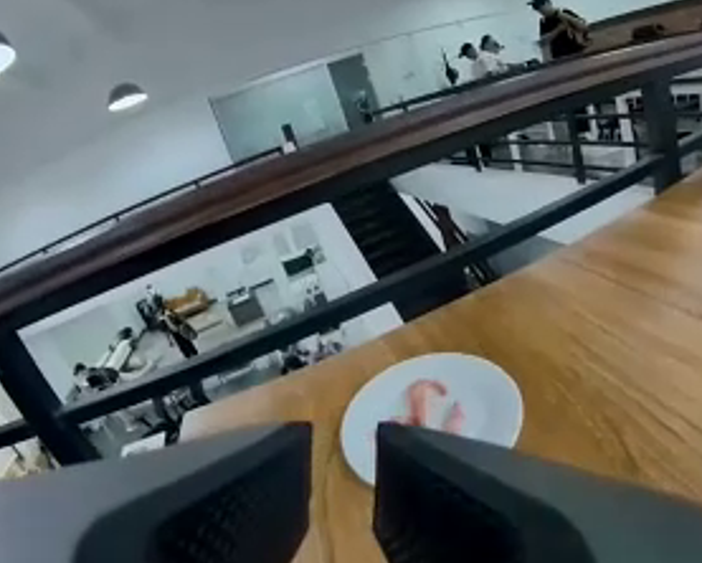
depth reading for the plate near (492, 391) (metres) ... 0.32
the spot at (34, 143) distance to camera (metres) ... 4.37
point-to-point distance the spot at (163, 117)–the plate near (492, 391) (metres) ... 6.14
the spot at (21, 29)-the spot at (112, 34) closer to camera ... spot at (21, 29)
